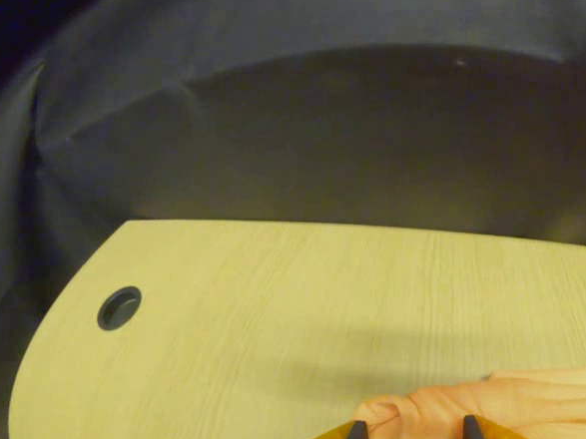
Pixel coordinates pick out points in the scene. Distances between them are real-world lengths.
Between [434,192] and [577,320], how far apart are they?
0.627 ft

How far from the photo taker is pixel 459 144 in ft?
0.789

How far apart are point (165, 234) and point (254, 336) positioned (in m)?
0.238

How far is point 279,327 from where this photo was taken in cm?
25.3

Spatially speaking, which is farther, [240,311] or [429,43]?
[240,311]

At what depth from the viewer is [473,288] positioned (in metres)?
0.235

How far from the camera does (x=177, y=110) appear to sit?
1.042ft

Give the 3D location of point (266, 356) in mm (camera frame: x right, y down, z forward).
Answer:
(-28, 117, 231)

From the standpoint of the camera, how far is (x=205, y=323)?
27.6cm

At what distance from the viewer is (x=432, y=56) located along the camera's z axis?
21.2 centimetres

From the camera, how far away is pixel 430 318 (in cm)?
22.3

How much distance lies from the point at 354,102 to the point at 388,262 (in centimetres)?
17.0

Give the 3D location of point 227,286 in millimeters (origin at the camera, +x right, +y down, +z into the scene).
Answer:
(-68, 71, 310)

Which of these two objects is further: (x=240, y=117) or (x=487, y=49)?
(x=240, y=117)

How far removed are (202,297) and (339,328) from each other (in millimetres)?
148

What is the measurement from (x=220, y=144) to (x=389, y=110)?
0.559 ft

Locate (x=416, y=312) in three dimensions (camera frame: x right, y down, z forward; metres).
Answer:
(0.097, 0.085, 0.231)

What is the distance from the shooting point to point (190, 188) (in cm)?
36.7

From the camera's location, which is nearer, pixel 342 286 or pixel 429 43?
pixel 429 43

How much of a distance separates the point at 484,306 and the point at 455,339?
0.045 meters

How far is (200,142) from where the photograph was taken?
1.078 ft
